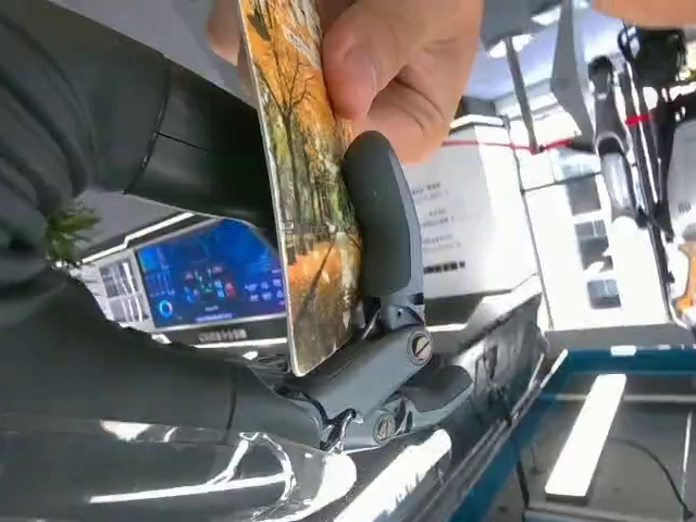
Which has the larger distance to the camera, the point at (479, 140) or the point at (603, 117)?
point at (479, 140)

Which has the larger distance to the camera, the point at (434, 276) or the point at (624, 144)?
point at (434, 276)

Which has the larger distance to the camera, the point at (502, 30) or the point at (678, 69)?
point at (502, 30)

What is the direct line distance between the point at (603, 117) and the point at (434, 276) (feet)? Number only.
13.8

Judging from the image, how far is the point at (479, 140) from the point at (624, 144) (feet)? Number only.
12.6

